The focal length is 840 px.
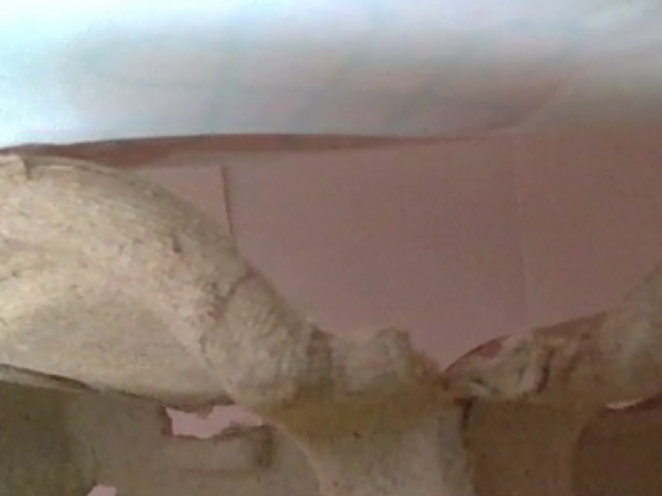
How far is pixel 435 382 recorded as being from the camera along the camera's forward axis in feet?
0.236

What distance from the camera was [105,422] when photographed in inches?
4.94

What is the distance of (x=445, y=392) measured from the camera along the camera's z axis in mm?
72

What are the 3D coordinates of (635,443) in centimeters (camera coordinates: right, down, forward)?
(4.0, 2.6, 10.5)

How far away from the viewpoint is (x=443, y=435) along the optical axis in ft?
0.231

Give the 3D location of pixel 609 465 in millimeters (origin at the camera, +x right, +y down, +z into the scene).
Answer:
(36, 28, 104)

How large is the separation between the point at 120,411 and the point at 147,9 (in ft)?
0.240

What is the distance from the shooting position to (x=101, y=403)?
0.126 m

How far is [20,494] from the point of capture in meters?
0.129

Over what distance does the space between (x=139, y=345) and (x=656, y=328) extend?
5.3 centimetres

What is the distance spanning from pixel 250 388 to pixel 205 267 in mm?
11

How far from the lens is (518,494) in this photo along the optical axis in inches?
2.77

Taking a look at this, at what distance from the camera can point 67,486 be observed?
130mm

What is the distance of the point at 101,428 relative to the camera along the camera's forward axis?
0.413ft

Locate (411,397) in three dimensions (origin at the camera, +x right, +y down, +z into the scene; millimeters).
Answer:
(7, 13, 71)

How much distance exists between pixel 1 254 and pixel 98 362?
0.020 meters
